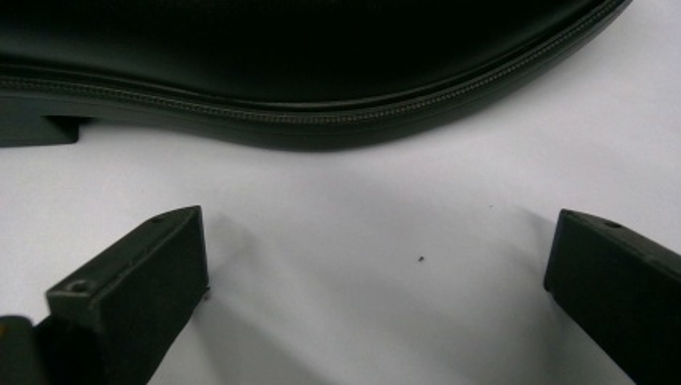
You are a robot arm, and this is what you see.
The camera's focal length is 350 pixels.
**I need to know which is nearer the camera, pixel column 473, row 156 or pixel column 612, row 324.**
pixel column 612, row 324

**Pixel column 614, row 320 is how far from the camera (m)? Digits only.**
0.072

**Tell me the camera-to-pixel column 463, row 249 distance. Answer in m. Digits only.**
0.118

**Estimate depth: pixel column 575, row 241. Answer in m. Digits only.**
0.081

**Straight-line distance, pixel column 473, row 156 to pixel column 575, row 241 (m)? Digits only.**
0.056

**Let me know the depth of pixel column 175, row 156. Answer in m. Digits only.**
0.119

